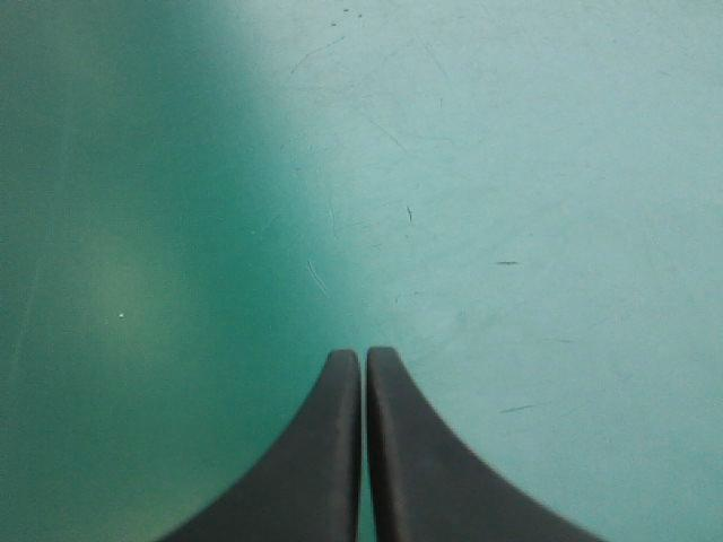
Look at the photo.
Length of the straight line joining the spot at pixel column 432, row 433 and the spot at pixel column 418, row 78? In centimetres, please. Round it. Answer in JSON.
=> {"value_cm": 23}
farther from camera: the spot at pixel column 372, row 20 than the spot at pixel column 543, row 138? Answer in JSON.
=> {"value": true}
What distance separates the spot at pixel column 432, row 433 from the camera? In centimetres, please. Round it. Answer in JSON.
=> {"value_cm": 8}
